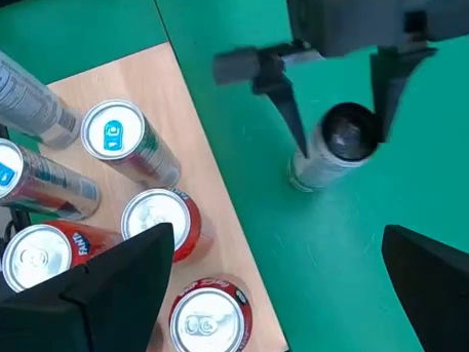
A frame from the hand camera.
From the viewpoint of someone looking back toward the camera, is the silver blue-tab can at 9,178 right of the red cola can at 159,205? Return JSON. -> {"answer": "yes"}
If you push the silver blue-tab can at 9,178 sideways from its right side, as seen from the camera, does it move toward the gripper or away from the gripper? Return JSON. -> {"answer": "away from the gripper"}
